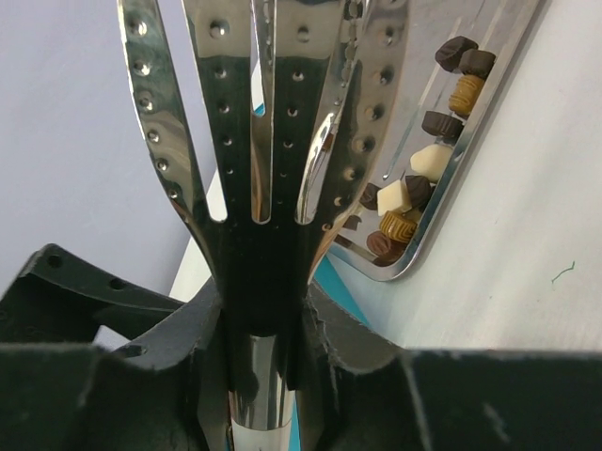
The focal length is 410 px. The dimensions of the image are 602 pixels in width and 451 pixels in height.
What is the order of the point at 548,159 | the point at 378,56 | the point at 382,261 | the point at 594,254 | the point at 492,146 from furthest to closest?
the point at 382,261, the point at 492,146, the point at 548,159, the point at 594,254, the point at 378,56

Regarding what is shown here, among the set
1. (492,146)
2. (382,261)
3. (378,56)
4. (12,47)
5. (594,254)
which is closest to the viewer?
(378,56)

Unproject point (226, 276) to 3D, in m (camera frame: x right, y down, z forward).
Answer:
(-0.019, 0.013, 0.100)

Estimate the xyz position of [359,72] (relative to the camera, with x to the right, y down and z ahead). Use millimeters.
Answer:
(11, -30, 82)

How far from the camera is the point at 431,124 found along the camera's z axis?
357 millimetres

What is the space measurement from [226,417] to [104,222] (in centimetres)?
82.0

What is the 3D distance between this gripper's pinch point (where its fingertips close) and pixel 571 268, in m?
0.20

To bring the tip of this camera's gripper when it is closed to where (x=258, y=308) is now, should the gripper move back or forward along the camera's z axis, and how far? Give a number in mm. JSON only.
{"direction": "back", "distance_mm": 44}

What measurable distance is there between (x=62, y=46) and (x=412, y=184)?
741 mm

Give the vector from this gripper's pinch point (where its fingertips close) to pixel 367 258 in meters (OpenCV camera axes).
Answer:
(0.075, 0.014, 0.236)

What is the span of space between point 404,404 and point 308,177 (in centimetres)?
5.9

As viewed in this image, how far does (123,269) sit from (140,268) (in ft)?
0.12

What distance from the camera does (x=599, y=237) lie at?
0.24 m

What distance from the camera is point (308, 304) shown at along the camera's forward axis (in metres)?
0.10

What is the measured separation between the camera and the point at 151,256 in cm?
88.5

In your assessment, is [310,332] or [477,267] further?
[477,267]

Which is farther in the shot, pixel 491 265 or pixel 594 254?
pixel 491 265

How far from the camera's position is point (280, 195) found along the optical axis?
92 mm

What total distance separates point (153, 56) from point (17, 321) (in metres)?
0.17

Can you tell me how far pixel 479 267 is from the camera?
0.30 meters

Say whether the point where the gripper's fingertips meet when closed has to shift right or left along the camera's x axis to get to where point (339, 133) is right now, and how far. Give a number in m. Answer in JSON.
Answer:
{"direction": "right", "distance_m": 0.022}

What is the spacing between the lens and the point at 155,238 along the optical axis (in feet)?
2.89

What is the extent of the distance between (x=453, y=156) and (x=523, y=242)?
0.303 ft

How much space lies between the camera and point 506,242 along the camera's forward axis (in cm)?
28.9

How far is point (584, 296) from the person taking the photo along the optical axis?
241 mm

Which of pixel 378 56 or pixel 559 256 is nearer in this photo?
pixel 378 56

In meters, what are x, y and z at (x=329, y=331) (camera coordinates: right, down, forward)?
(0.006, 0.022, 0.087)
